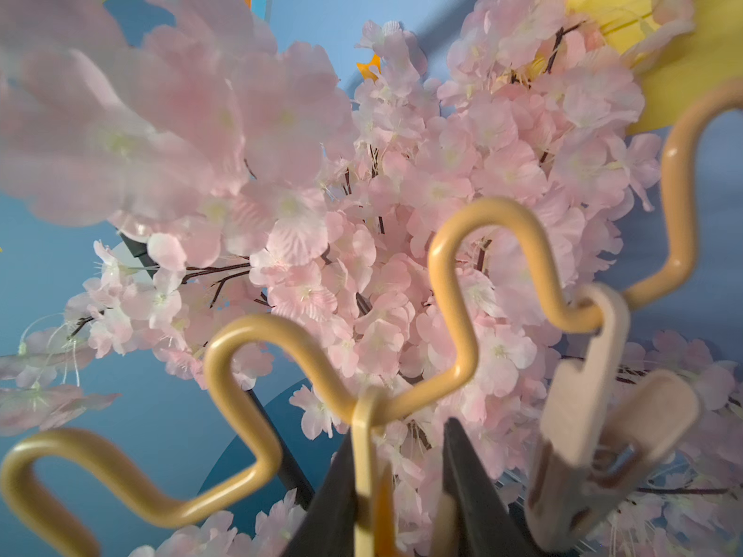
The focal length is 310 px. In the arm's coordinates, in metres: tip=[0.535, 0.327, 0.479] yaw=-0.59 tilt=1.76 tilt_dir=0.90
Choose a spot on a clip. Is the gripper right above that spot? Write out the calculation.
Clip: at (364, 462)
Where the gripper would land: (400, 443)
Gap right in the image ~ -0.006 m
Gap up in the image ~ -0.015 m
Image right, in the arm's axes = (cos(yaw), sin(yaw)) = (cos(-0.59), sin(-0.59)) = (0.831, -0.556)
Image up, in the arm's axes = (-sin(yaw), cos(yaw)) = (0.556, 0.831)
Move = gap right * image right + gap up * image up = -0.006 * (0.831, -0.556) + (-0.015) * (0.556, 0.831) = (-0.013, -0.009) m
Goal = tip + move = (0.535, 0.327) + (-0.013, -0.009) = (0.522, 0.318) m
Distance to move = sqrt((-0.013)**2 + (-0.009)**2) = 0.016 m
Lined up (within 0.02 m)? 0.016 < 0.02, so yes
